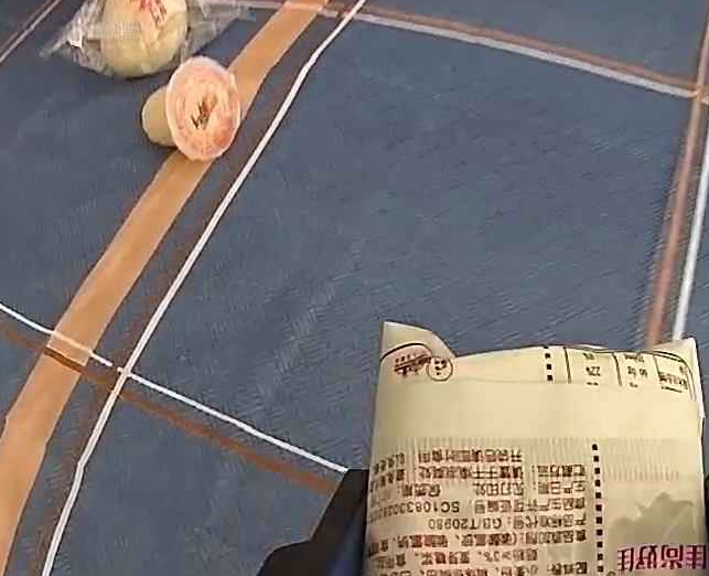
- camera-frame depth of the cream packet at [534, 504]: 9.7cm
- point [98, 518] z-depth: 23.5cm
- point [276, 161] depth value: 31.0cm
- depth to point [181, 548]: 22.6cm
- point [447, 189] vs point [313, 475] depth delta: 5.4cm
